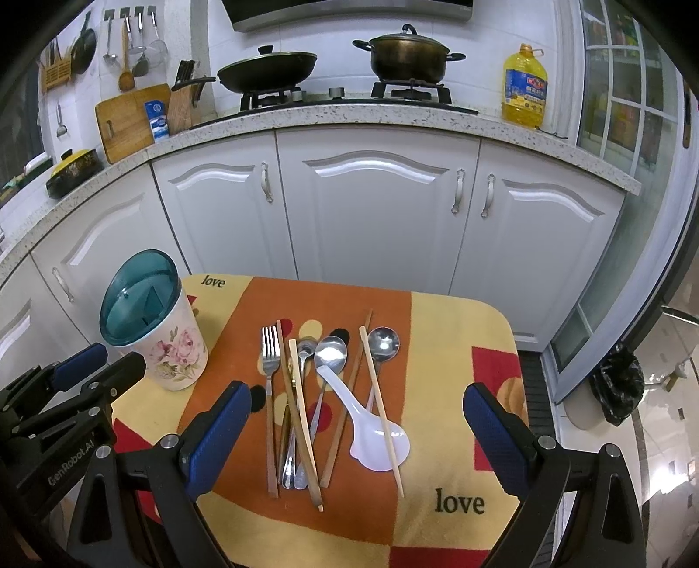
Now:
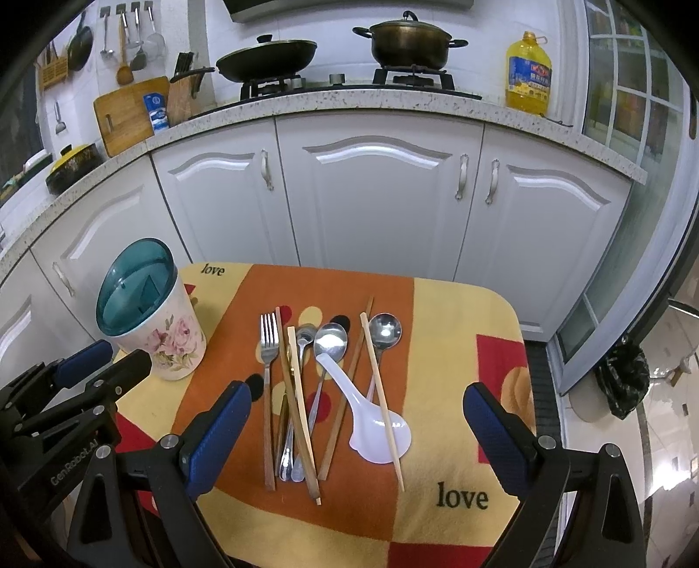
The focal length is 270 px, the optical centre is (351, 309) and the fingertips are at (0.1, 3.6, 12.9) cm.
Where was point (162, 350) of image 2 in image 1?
[166, 361]
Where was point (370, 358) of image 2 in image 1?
[369, 370]
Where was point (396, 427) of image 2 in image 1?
[395, 436]
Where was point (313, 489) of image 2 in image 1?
[316, 496]
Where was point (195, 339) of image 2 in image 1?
[198, 350]
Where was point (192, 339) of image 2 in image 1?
[194, 350]
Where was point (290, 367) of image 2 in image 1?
[291, 378]
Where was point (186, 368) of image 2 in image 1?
[189, 378]
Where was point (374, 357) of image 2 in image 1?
[373, 368]
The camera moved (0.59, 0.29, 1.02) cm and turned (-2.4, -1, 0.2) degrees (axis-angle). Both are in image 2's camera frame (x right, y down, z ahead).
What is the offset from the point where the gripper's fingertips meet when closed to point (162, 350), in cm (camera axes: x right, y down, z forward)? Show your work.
In image 1: (166, 361)
Lens distortion: too large to triangulate
Depth ≈ 23.8 cm
Right of the camera ≈ -20.6 cm
Down from the camera ≈ 4.4 cm
Offset = (right, down, depth) − fingertips = (-20.6, 4.4, 23.8) − (0.1, 3.6, 12.9) = (-20.7, 0.8, 10.9) cm
Between the fingers? no
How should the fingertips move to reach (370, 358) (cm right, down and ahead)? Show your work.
In image 1: (369, 370)
Lens distortion: small
Without the rotation = (369, 370) rotated by (2.4, 1, -0.2) degrees = (374, 358)
Disparity in x = 374 − 370 = 4 px, too small to triangulate
Depth ≈ 28.8 cm
Right of the camera = (x − centre x) × depth ÷ focal length = (370 − 351) × 28.8 ÷ 270 = 2.0 cm
Down from the camera = (y − centre y) × depth ÷ focal length = (358 − 309) × 28.8 ÷ 270 = 5.2 cm
Offset = (right, down, depth) − fingertips = (2.0, 5.2, 28.8) − (0.1, 3.6, 12.9) = (1.9, 1.6, 15.9) cm
Between the fingers? no
